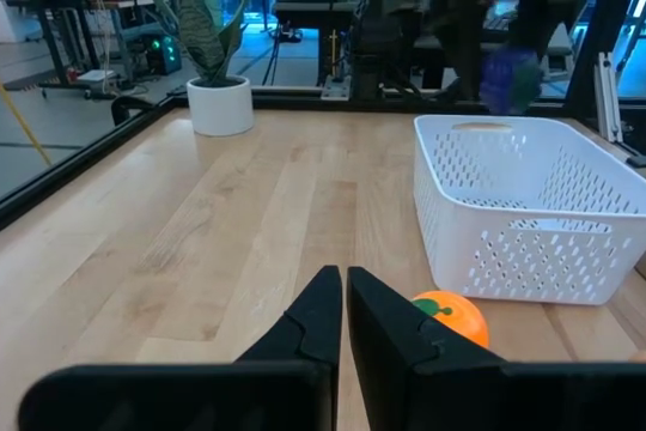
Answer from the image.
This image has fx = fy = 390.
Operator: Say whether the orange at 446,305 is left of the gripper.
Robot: nope
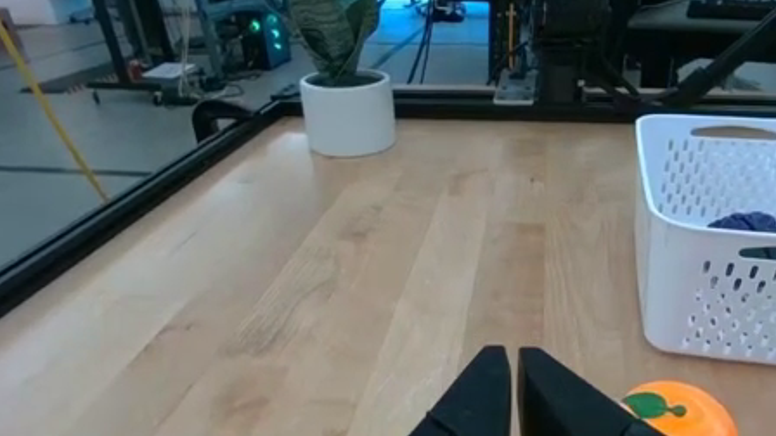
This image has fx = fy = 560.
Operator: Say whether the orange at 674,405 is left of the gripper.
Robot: nope
